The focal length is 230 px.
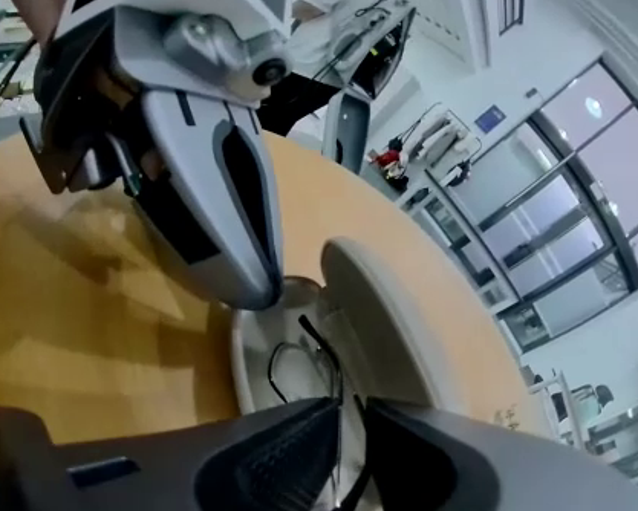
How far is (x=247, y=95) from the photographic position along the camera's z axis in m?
0.12

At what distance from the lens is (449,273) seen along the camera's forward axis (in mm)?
475

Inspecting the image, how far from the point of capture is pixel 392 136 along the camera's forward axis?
13.008 feet

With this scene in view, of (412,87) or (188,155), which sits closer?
(188,155)

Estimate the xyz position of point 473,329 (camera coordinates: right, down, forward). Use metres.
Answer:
(0.305, 0.141, 0.379)

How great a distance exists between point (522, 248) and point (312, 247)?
14.315 feet

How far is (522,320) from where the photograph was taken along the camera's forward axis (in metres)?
3.11

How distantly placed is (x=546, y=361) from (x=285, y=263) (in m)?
4.93

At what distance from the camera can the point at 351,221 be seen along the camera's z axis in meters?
0.34

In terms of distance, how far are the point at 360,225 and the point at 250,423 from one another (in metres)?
0.31

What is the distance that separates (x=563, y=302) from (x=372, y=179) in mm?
3949

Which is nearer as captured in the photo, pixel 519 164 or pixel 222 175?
pixel 222 175

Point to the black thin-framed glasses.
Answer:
(297, 358)

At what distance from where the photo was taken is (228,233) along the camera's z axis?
8.8cm

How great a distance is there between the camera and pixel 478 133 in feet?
10.13

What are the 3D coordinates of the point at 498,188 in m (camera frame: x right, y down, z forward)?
(2.891, -1.201, 3.135)

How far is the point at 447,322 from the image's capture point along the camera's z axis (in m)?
0.33

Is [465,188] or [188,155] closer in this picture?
[188,155]
